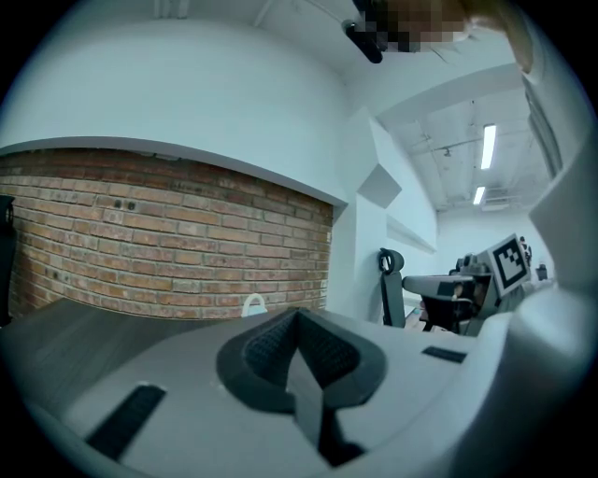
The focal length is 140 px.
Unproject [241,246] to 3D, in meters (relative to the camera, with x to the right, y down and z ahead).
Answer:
(-0.253, 0.030, 0.605)

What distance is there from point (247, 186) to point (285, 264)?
0.43 m

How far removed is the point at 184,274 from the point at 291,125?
863 mm

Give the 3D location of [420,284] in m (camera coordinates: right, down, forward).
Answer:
(0.168, 0.062, 0.154)

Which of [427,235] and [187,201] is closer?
[187,201]

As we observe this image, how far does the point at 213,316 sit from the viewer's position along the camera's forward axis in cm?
51.4

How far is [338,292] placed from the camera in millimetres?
805

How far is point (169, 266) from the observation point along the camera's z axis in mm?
437

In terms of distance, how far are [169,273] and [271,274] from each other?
449mm

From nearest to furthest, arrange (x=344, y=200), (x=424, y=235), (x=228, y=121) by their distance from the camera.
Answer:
1. (x=228, y=121)
2. (x=344, y=200)
3. (x=424, y=235)

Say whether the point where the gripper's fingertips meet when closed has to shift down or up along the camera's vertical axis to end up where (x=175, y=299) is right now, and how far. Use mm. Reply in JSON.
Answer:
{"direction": "down", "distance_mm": 188}

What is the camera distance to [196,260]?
0.50 metres

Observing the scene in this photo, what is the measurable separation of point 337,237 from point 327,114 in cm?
86.6

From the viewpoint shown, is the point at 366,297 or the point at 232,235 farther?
the point at 366,297

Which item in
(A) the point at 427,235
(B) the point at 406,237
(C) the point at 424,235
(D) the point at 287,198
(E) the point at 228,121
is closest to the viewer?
(E) the point at 228,121

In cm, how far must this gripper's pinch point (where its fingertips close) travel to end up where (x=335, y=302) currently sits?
80.7

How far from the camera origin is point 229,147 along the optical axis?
0.45 meters

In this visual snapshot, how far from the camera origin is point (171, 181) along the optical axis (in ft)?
1.45

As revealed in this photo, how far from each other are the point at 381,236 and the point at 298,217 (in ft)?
2.02

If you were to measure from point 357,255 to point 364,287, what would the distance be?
8.51 inches

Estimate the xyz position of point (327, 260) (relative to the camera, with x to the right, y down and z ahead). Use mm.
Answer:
(190, 140, 890)

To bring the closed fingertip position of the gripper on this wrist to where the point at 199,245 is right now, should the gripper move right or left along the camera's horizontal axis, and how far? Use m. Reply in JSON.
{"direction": "left", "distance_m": 0.410}

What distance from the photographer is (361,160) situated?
74.9cm

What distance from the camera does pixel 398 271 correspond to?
2.610 ft

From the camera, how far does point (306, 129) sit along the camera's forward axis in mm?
665

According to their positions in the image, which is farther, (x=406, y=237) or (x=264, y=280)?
(x=406, y=237)

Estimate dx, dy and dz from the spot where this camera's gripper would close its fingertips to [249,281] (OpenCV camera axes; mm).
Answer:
(-233, 141, 504)
